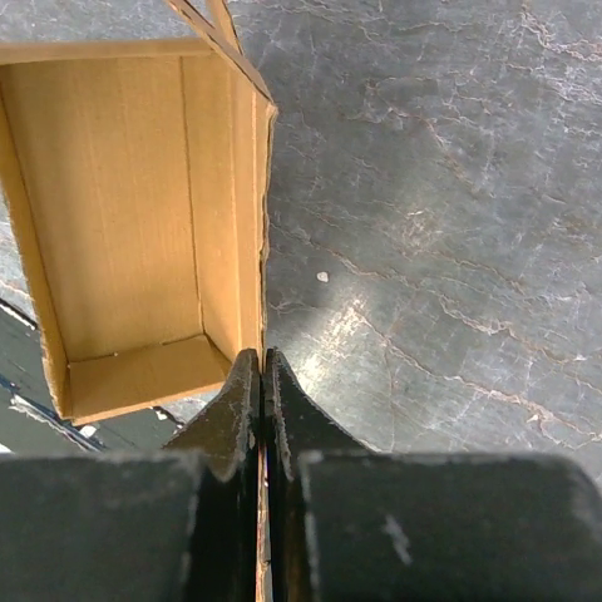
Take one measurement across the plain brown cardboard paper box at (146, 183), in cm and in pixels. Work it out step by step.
True span: about 18.7 cm
Opposite edges: (110, 41), (198, 390)
Apparent span = sqrt((198 - 110)^2 + (390 - 41)^2) = 360 px
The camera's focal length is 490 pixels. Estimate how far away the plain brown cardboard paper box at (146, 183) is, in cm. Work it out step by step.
Depth = focal length * true span / apparent span = 490 * 18.7 / 360 = 25.5 cm
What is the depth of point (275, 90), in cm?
27.4
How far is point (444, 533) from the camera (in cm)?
3.1
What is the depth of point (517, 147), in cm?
25.7
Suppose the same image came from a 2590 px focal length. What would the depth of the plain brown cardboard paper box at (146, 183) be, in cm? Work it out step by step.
Depth = focal length * true span / apparent span = 2590 * 18.7 / 360 = 134.5 cm
